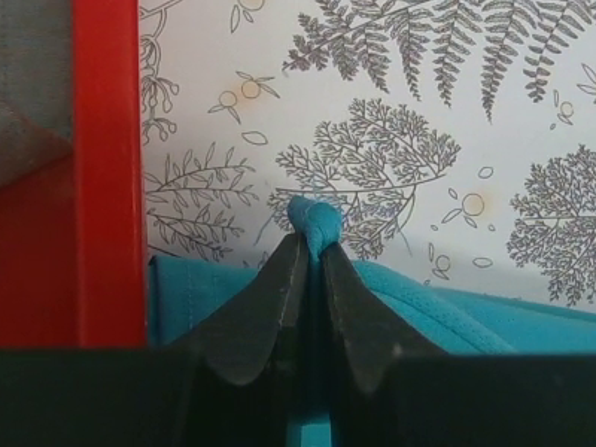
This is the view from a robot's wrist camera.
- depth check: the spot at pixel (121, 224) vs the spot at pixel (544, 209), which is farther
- The spot at pixel (544, 209)
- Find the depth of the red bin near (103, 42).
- Approx. 4.8 inches
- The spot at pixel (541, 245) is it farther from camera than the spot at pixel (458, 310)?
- Yes
